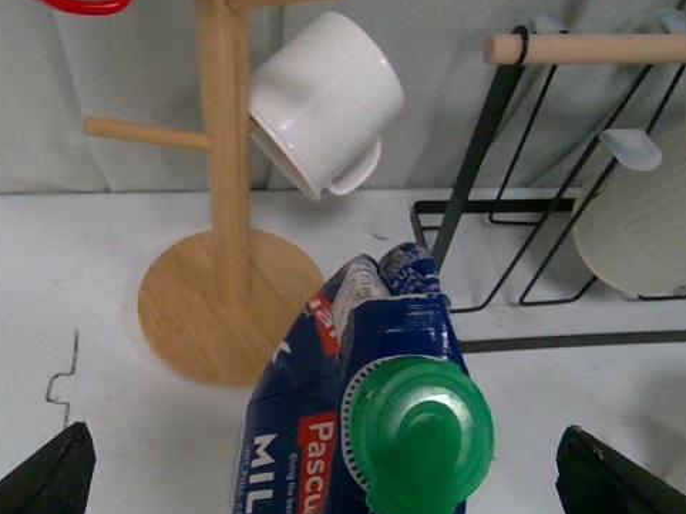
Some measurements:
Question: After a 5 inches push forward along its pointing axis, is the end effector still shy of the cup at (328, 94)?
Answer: Yes.

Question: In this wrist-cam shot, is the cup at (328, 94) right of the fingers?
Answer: Yes.

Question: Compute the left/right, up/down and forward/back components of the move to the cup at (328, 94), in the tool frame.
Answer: Right by 0.9 inches, then up by 1.0 inches, then forward by 8.0 inches.

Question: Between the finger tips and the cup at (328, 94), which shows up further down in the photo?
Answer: The finger tips.

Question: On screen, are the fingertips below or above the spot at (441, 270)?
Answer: Below.

